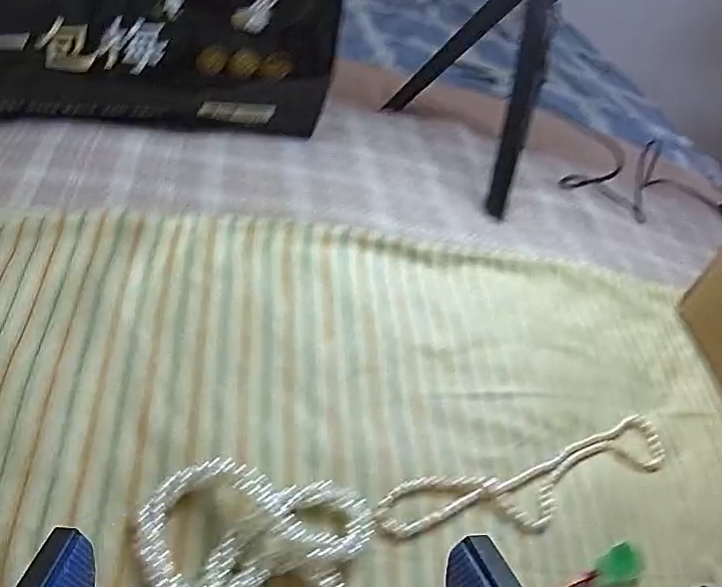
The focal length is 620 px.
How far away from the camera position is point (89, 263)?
0.821 ft

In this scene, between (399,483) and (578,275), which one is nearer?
(399,483)

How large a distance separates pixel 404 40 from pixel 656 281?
436 millimetres

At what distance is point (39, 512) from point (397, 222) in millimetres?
247

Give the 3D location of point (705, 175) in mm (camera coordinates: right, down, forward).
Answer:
(473, -174, 739)

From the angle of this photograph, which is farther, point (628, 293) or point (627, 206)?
point (627, 206)

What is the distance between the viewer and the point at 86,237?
0.26 metres

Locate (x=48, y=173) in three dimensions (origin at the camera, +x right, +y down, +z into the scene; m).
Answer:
(-0.162, -0.069, 0.293)

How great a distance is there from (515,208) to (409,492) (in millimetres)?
253

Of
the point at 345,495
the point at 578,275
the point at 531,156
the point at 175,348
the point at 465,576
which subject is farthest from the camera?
the point at 531,156

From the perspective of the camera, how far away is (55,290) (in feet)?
0.77

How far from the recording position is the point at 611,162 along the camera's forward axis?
1.849 feet

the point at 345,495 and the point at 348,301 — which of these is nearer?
the point at 345,495

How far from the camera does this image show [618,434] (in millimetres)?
282

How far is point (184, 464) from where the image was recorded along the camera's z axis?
19.8 centimetres

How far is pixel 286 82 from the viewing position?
1.208ft

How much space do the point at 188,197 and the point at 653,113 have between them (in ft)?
2.79

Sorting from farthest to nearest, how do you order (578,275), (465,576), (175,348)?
(578,275), (175,348), (465,576)

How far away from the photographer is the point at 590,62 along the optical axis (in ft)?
3.34

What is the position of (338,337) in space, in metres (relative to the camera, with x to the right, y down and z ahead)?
(-0.010, 0.019, 0.267)

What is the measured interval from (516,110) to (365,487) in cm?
28.4

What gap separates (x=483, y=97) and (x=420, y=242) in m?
0.29

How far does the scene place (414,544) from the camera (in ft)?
0.68
